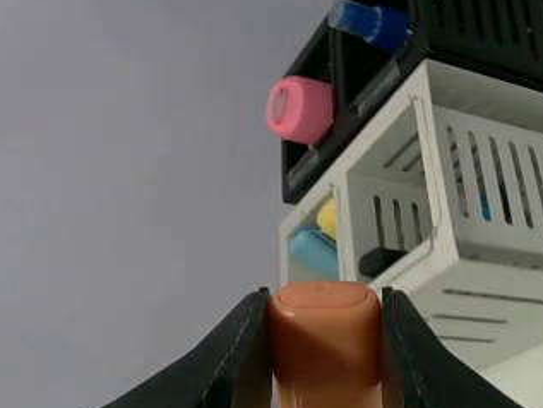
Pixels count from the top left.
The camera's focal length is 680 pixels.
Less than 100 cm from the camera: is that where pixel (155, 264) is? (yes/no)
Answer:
yes
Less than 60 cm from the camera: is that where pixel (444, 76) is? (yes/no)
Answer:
yes
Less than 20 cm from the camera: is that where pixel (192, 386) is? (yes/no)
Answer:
yes
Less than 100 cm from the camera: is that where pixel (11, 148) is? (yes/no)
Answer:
yes
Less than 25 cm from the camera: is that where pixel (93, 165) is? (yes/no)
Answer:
no
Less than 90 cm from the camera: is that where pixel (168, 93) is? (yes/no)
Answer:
yes
